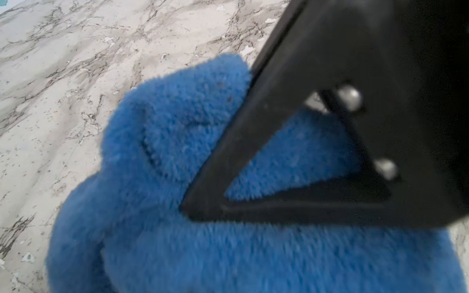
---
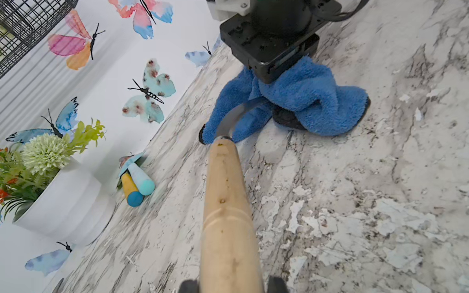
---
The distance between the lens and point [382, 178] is 0.191m.
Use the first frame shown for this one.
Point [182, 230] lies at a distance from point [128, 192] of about 0.019m.
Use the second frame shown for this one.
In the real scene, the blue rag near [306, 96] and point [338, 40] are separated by 0.153m, point to point.
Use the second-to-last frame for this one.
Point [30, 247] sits 0.191m from the camera.
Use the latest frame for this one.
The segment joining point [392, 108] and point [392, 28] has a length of 0.110m.
